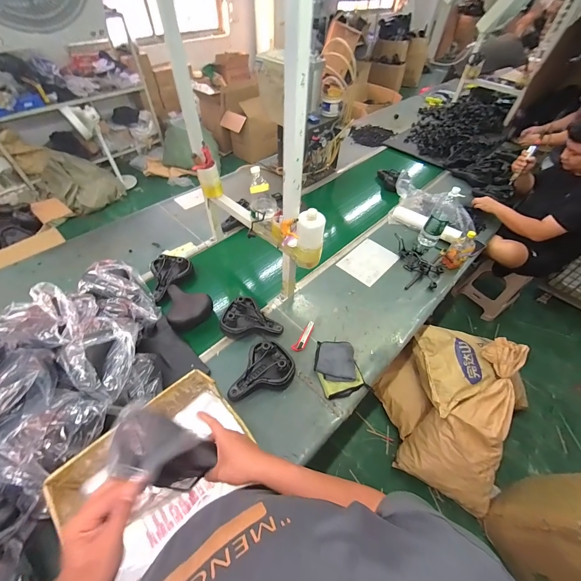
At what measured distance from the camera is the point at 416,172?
218.8cm

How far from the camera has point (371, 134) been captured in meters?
2.297

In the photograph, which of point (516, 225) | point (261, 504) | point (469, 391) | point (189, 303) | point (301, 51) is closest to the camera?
point (261, 504)

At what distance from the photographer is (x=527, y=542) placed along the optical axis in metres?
1.064

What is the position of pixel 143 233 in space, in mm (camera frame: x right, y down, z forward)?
(-781, -302, 1434)

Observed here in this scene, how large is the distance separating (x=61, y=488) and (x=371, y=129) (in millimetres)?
2918

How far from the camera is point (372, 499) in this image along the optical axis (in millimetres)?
397

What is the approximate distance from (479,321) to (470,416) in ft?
3.583

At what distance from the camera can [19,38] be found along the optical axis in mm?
669

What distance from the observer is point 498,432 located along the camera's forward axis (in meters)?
1.275

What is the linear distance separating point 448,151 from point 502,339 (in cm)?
154.4

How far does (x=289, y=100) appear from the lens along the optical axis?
646 mm

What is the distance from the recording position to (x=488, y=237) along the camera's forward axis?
5.217ft

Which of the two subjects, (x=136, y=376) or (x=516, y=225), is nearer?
(x=136, y=376)

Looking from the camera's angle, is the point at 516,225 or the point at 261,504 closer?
the point at 261,504

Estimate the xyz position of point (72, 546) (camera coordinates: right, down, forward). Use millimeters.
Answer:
(-262, 307, 324)

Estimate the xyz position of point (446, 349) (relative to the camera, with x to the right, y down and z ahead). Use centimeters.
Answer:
(82.9, 31.3, 143.5)

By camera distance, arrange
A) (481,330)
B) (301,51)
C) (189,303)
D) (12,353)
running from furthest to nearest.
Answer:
(481,330), (189,303), (12,353), (301,51)

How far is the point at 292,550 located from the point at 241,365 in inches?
33.46

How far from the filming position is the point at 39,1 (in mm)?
622

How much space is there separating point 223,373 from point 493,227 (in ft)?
5.720

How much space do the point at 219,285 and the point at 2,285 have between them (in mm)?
955

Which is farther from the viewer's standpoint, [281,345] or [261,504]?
[281,345]
